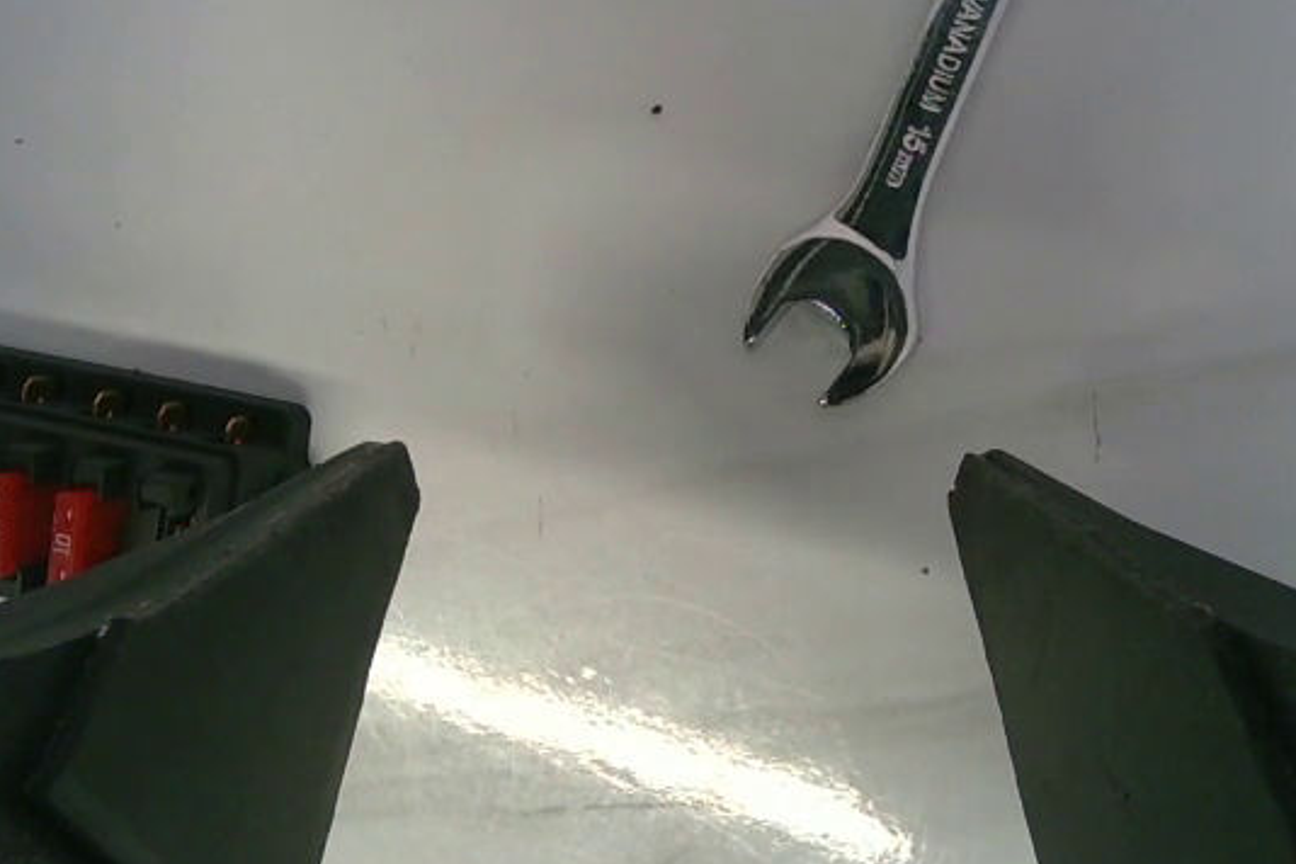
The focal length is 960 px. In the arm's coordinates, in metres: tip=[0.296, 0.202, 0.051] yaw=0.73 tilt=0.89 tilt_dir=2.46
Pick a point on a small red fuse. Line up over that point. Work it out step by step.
Small red fuse: at (88, 523)
Going straight down, the gripper lands at: (710, 444)
Error right in the image ≈ -0.118 m
Error up in the image ≈ -0.015 m
Image right, in the arm's axes = (cos(yaw), sin(yaw)) = (cos(0.73), sin(0.73)) = (0.745, 0.667)
Image up, in the arm's axes = (-sin(yaw), cos(yaw)) = (-0.667, 0.745)
Move = error right × image right + error up × image up = -0.118 × (0.745, 0.667) + (-0.015) × (-0.667, 0.745) = (-0.078, -0.090) m
Target = tip + move = (0.296, 0.202) + (-0.078, -0.090) = (0.218, 0.112) m
Length of the move = √((-0.078)² + (-0.090)²) = 0.119 m
Lined up before moving (within 0.02 m)? 0.119 ≥ 0.02, so no
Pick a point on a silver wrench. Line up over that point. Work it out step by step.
Silver wrench: at (848, 263)
Going straight down, the gripper lands at: (710, 444)
Error right in the image ≈ 0.026 m
Error up in the image ≈ 0.035 m
Image right, in the arm's axes = (cos(yaw), sin(yaw)) = (cos(0.73), sin(0.73)) = (0.745, 0.667)
Image up, in the arm's axes = (-sin(yaw), cos(yaw)) = (-0.667, 0.745)
Move = error right × image right + error up × image up = 0.026 × (0.745, 0.667) + 0.035 × (-0.667, 0.745) = (-0.004, 0.043) m
Target = tip + move = (0.296, 0.202) + (-0.004, 0.043) = (0.292, 0.245) m
Length of the move = √((-0.004)² + 0.043²) = 0.043 m
Lined up before moving (within 0.02 m)? 0.043 ≥ 0.02, so no
